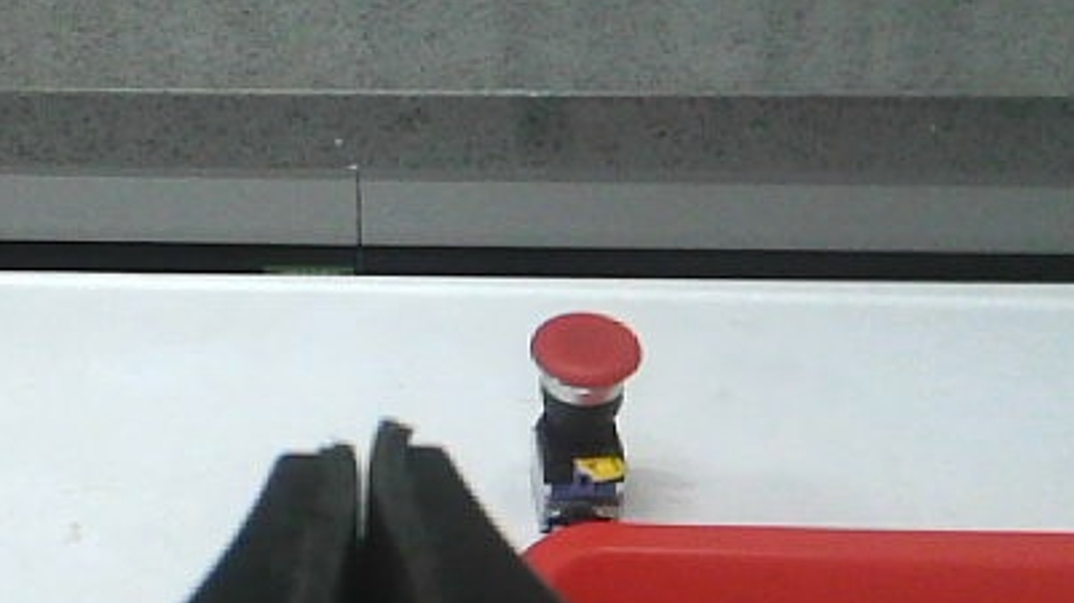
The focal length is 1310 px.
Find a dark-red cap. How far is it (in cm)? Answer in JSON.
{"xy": [585, 349], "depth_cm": 45.4}
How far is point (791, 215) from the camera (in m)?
0.611
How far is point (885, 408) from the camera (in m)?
0.537
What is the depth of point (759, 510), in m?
0.491
